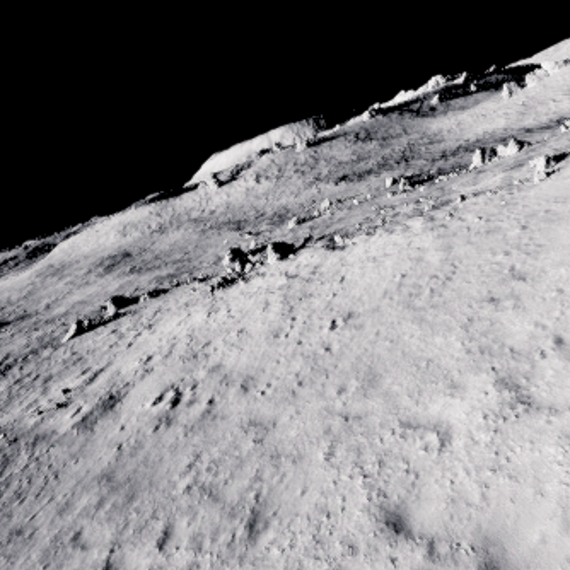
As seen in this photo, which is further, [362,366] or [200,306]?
[200,306]

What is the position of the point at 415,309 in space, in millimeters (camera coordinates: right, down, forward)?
(3314, 655, 13807)

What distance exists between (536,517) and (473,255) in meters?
9.62

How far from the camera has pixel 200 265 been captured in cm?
5442

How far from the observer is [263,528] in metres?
8.73

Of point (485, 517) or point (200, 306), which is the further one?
point (200, 306)

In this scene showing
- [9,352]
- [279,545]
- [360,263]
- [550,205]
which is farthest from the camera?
[9,352]

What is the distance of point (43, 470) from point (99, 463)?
2459mm

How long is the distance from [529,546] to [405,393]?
4459mm

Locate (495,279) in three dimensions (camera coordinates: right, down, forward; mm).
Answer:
(5024, -117, 12960)

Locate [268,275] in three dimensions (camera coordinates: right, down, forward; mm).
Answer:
(-841, -432, 28469)

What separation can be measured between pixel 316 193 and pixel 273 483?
7178 centimetres

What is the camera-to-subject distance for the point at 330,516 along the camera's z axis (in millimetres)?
8246

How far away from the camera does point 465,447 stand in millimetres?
8206

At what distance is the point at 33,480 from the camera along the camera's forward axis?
49.4 feet

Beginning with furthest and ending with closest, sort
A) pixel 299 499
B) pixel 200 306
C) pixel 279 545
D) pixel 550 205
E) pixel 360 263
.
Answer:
pixel 200 306 > pixel 360 263 > pixel 550 205 > pixel 299 499 > pixel 279 545

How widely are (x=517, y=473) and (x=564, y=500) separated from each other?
30.9 inches

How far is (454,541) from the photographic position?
673 cm

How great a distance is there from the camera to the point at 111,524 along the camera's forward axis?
36.0ft

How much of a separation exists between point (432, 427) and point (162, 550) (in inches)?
201

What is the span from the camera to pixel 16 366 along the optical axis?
38.0 meters

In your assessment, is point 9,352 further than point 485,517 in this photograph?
Yes

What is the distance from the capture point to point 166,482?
1166 cm
